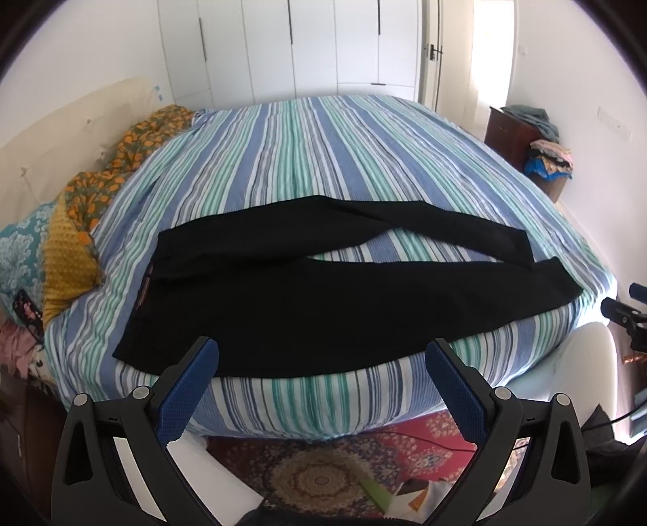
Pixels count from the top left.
How far does point x=467, y=328 lie from the point of view of this shot?
Options: 0.32 m | 0.60 m | 1.13 m | 2.12 m
-> 0.32 m
Compute the depth of point x=168, y=240 in camera coordinates.
Options: 4.35 m | 2.12 m | 0.50 m | 1.03 m
-> 0.50 m
Point x=374, y=320 from the striped bed at x=324, y=162, distance?
Options: 0.18 m | 0.54 m | 0.31 m | 0.10 m
-> 0.54 m
Looking at this photo, is the striped bed at x=324, y=162 farther from the camera than the black pants at x=307, y=299?
Options: No | Yes
-> Yes
what is distance of point x=411, y=202 to the camera
Options: 0.55 m | 0.97 m
-> 0.55 m
distance camera point x=374, y=320
Options: 0.35 m | 0.12 m | 0.17 m | 0.25 m
-> 0.35 m
Hey, which is nearer the camera, point x=153, y=113 or point x=255, y=174?
Options: point x=255, y=174 | point x=153, y=113
-> point x=255, y=174
distance from camera to point x=261, y=124?
Options: 1.07 m | 0.76 m
-> 1.07 m
